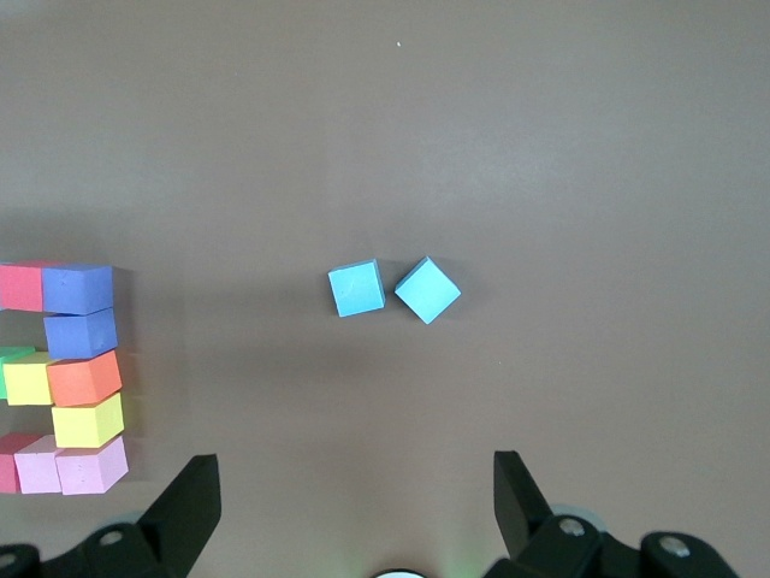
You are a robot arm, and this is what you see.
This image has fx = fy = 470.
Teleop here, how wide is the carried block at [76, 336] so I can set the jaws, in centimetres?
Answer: 5.9 cm
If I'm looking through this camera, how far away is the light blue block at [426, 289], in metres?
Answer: 0.598 m
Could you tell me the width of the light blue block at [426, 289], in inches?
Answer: 2.6 in
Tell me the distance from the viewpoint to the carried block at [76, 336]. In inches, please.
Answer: 24.8 in
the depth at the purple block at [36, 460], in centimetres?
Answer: 65.7 cm
